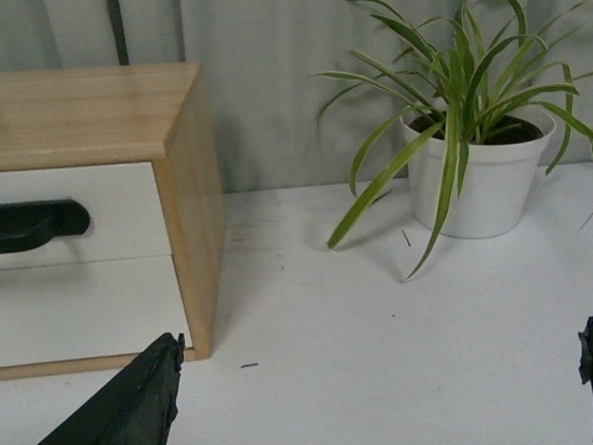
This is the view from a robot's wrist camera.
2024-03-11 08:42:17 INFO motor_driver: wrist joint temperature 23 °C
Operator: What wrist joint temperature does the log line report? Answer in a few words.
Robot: 23 °C
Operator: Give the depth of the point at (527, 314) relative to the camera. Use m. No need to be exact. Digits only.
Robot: 0.48
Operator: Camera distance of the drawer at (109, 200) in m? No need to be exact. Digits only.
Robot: 0.36
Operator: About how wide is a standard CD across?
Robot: A standard CD is about 12 centimetres across.
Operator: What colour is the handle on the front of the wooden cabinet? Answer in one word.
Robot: Black
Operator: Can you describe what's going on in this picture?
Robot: A small wooden cabinet with a white front and a black handle stands on the left of a white surface, and a leafy plant in a white pot stands on the right. Behind them hangs a pale grey curtain. Dark gripper parts show at the lower left and right edges, and a few small dark bits lie on the surface.
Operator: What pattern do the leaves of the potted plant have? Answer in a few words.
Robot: Lengthwise green and pale stripes
